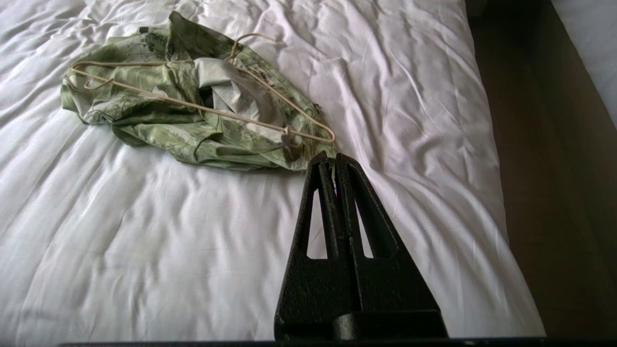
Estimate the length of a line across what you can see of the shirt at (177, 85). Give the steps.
Physical size ≈ 39.4 cm
Edges: (76, 60), (326, 124)
Size in pixels = √((326 − 76)² + (124 − 60)²) = 258 px
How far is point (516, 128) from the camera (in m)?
1.378
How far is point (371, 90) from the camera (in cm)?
53.4
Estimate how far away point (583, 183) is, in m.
1.096
